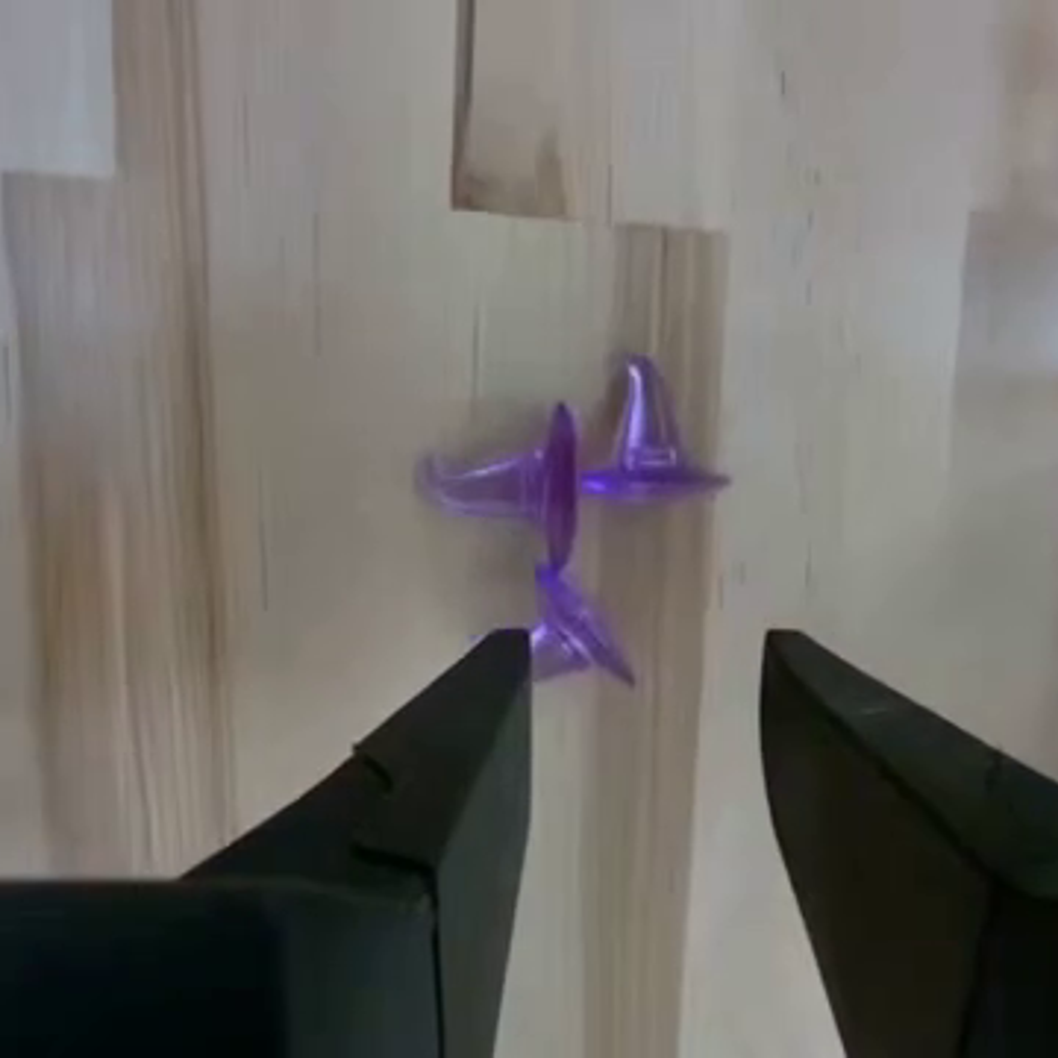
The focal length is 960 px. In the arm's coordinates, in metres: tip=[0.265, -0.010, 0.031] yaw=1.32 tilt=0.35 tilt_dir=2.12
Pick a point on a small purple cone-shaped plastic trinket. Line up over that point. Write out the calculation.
Small purple cone-shaped plastic trinket: pixel (650, 474)
Spot straight below the gripper: (579, 611)
Gap right in the image ~ 0.011 m
Gap up in the image ~ 0.020 m
Image right, in the arm's axes = (cos(yaw), sin(yaw)) = (cos(1.32), sin(1.32)) = (0.248, 0.969)
Image up, in the arm's axes = (-sin(yaw), cos(yaw)) = (-0.969, 0.248)
Move = gap right * image right + gap up * image up = 0.011 * (0.248, 0.969) + 0.020 * (-0.969, 0.248) = (-0.017, 0.016) m
Target = tip + move = (0.265, -0.010) + (-0.017, 0.016) = (0.248, 0.006) m
Length of the move = sqrt((-0.017)**2 + 0.016**2) = 0.023 m
Lined up before moving (within 0.02 m)? 0.023 >= 0.02, so no
